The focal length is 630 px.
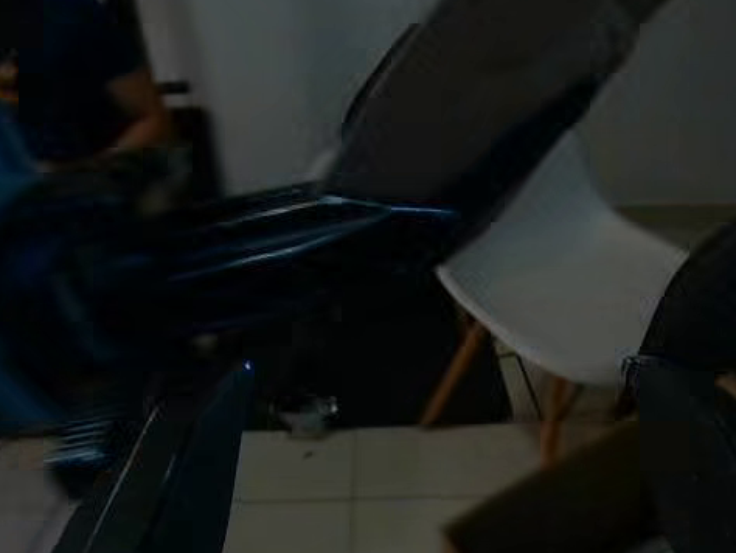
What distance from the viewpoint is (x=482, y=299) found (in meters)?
0.893

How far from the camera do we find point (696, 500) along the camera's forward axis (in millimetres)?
83

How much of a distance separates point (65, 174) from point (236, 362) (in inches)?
2.28

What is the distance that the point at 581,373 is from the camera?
2.578 ft

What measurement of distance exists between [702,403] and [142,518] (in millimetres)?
73

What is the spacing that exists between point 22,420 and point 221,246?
0.055 m

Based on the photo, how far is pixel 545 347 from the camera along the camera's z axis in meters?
0.819

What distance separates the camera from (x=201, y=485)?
0.082 metres

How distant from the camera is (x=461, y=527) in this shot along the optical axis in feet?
1.441

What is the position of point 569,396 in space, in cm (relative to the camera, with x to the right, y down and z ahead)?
(29.6, 17.7, 91.4)

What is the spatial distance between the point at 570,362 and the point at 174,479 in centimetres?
78.3

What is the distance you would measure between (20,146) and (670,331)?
59.9 centimetres

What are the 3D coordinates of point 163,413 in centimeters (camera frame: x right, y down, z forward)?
(-2.7, 1.8, 8.4)

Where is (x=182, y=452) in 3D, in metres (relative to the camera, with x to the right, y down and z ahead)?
(-0.023, 0.022, 0.077)

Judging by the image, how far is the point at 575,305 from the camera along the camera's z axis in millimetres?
882

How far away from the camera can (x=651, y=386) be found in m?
0.096

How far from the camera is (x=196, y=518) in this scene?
3.15 inches

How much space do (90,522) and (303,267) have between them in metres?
0.067
